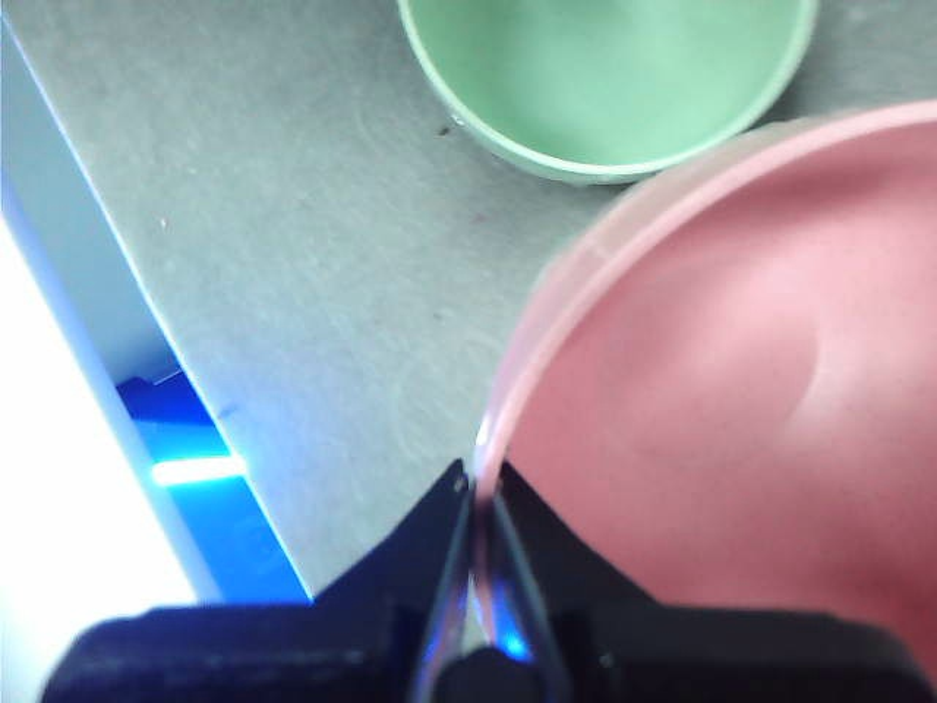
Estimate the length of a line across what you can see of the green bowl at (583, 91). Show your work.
Real size ≈ 12.1 cm
Edges: (437, 91), (781, 91)
Apparent size = 781 - 437 = 344 px
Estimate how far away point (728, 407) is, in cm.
17.3
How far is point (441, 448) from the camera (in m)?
0.288
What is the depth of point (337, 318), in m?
0.289
